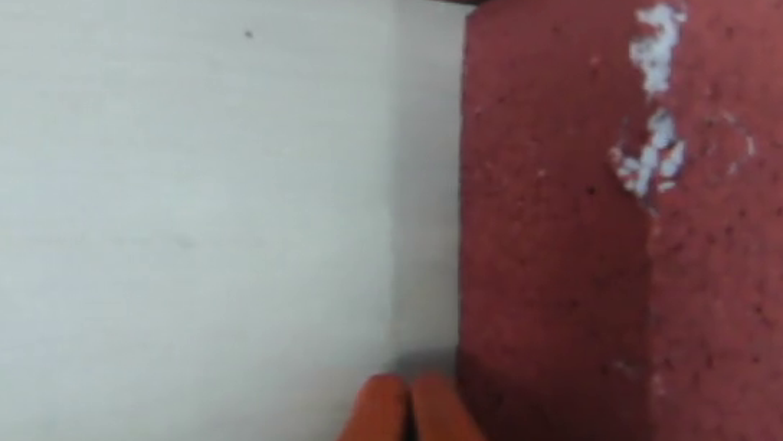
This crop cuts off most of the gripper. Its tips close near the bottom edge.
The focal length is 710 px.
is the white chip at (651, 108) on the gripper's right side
yes
